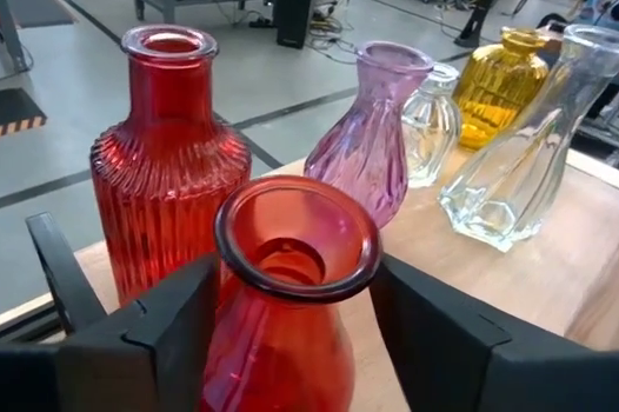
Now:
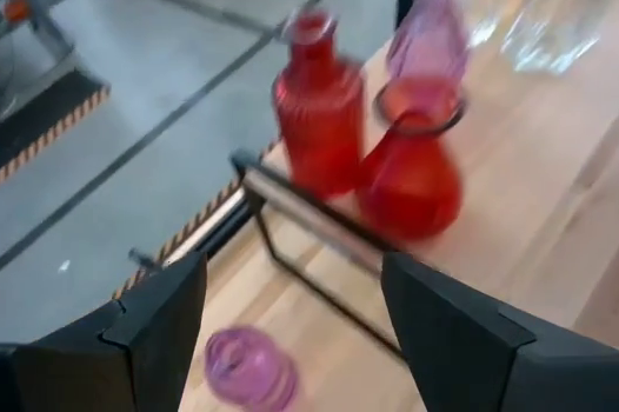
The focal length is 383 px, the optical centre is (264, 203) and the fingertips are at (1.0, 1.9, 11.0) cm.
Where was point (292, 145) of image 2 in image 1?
[113, 240]
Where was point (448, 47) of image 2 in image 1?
[382, 174]
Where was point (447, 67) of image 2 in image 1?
[375, 199]
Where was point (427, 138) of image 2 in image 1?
[309, 303]
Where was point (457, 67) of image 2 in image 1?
[387, 203]
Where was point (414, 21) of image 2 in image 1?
[347, 125]
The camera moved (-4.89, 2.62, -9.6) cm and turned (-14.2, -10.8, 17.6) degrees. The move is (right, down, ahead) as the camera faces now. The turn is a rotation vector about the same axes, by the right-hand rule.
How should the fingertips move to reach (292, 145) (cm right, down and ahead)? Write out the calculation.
Same point in image 1: (113, 240)
Lens distortion: small
Without the rotation = (113, 240) rotated by (14.2, 10.8, -17.6) degrees = (194, 177)
Shift in x = 194 - 292 = -98 px
Pixels from centre = 194 - 264 = -70 px
Depth = (focal length * move right - pixels from centre * move ahead) / shift = (383 * (-4.89) - (-70) * (-9.6)) / (-98) = (-1872.87 - 672) / (-98) = -2544.87 / (-98) = 26.0 cm
Right of the camera = (x - centre x) * depth / focal length = (292 - 264) * 26.0 / 383 = 1.9 cm
Down from the camera = (y - centre y) * depth / focal length = (145 - 203) * 26.0 / 383 = -3.9 cm
Offset = (right, down, depth) - fingertips = (1.9, -3.9, 26.0) - (1.0, 1.9, 11.0) = (0.9, -5.8, 15.0) cm
Between the fingers? no
